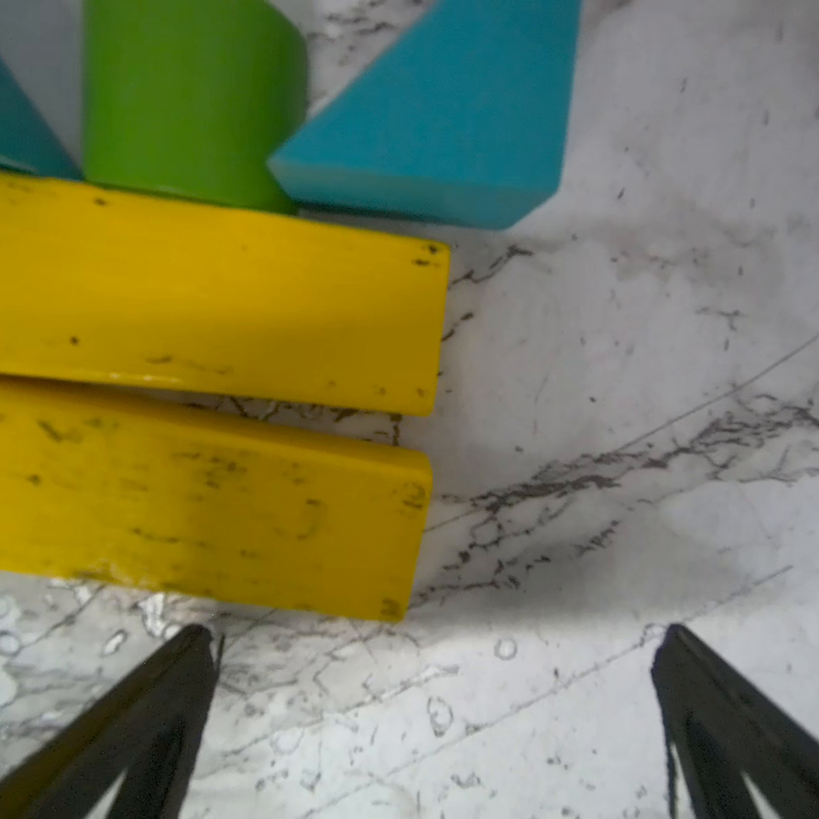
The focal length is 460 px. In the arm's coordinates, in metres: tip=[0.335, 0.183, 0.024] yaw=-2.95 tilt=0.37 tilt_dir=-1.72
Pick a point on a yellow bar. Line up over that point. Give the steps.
Yellow bar: pixel (61, 280)
Where the gripper would land: (436, 626)
Error right in the picture: about -0.062 m
Error up in the picture: about 0.070 m
Picture right, in the arm's axes = (cos(yaw), sin(yaw)) = (cos(-2.95), sin(-2.95)) = (-0.982, -0.190)
Picture up, in the arm's axes = (-sin(yaw), cos(yaw)) = (0.190, -0.982)
Move = error right * picture right + error up * picture up = -0.062 * (-0.982, -0.190) + 0.070 * (0.190, -0.982) = (0.074, -0.057) m
Target = tip + move = (0.335, 0.183) + (0.074, -0.057) = (0.409, 0.126) m
Length of the move = sqrt(0.074^2 + (-0.057)^2) = 0.093 m
Lined up already (within 0.02 m)? 0.093 >= 0.02, so no
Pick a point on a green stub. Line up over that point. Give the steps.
Green stub: pixel (197, 69)
Where the gripper would land: (436, 626)
Error right in the picture: about -0.039 m
Error up in the picture: about 0.099 m
Picture right, in the arm's axes = (cos(yaw), sin(yaw)) = (cos(-2.95), sin(-2.95)) = (-0.982, -0.190)
Picture up, in the arm's axes = (-sin(yaw), cos(yaw)) = (0.190, -0.982)
Move = error right * picture right + error up * picture up = -0.039 * (-0.982, -0.190) + 0.099 * (0.190, -0.982) = (0.057, -0.090) m
Target = tip + move = (0.335, 0.183) + (0.057, -0.090) = (0.392, 0.093) m
Length of the move = sqrt(0.057^2 + (-0.090)^2) = 0.107 m
Lined up already (within 0.02 m)? 0.107 >= 0.02, so no
